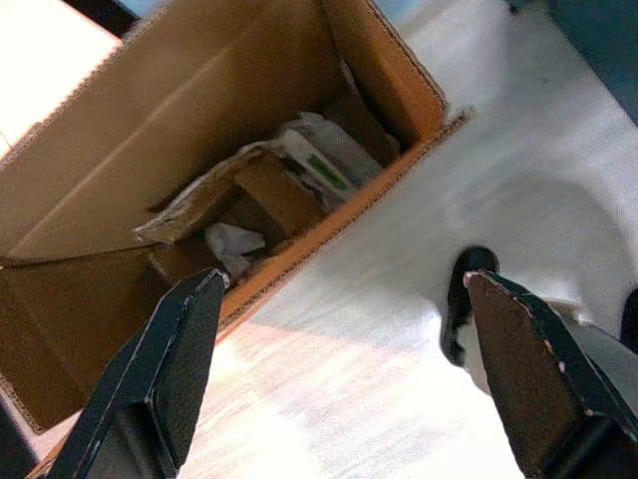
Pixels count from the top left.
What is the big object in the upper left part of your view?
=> It is an open cardboard box.
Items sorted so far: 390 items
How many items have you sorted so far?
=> 390 items
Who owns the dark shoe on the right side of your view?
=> I can't tell from the photo.
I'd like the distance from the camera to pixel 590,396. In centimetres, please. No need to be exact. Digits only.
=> 7
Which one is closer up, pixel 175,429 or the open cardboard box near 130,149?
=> pixel 175,429
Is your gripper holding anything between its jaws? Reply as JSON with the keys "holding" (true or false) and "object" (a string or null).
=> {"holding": false, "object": null}
